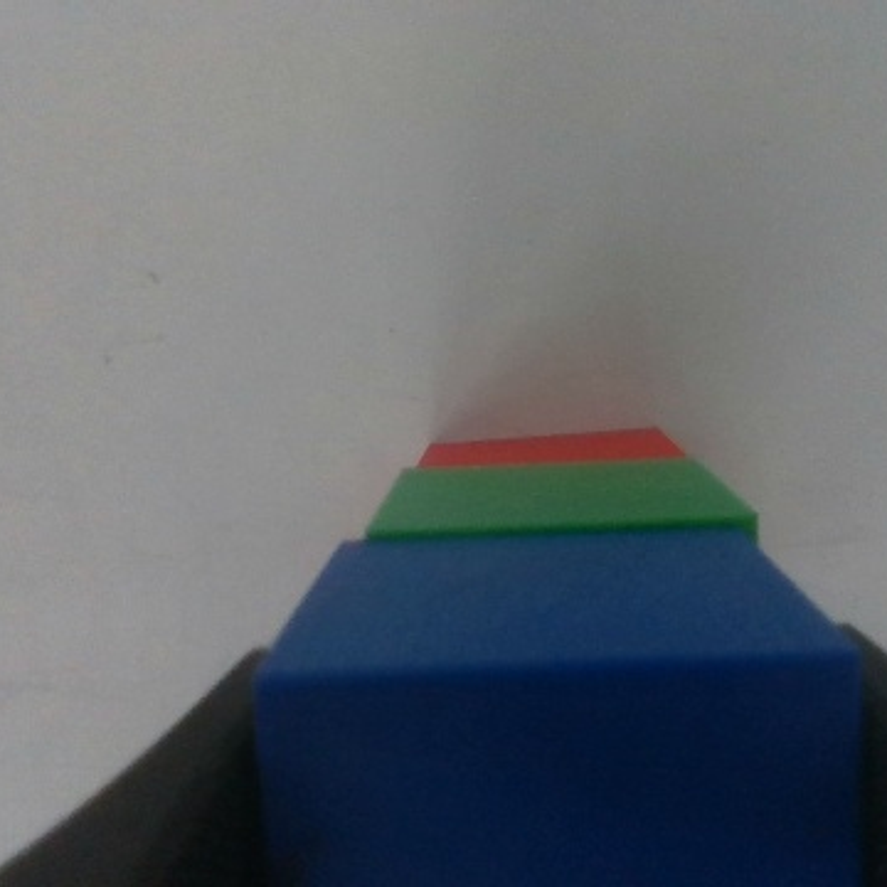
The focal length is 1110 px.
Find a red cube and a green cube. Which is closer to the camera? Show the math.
Red cube: at (553, 449), depth ≈ 22.2 cm
Green cube: at (565, 503), depth ≈ 17.2 cm
Compare the depths: 17.2 < 22.2
Closer to the camera: green cube
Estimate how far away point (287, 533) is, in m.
0.238
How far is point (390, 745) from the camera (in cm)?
9.9
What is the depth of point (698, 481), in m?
0.186
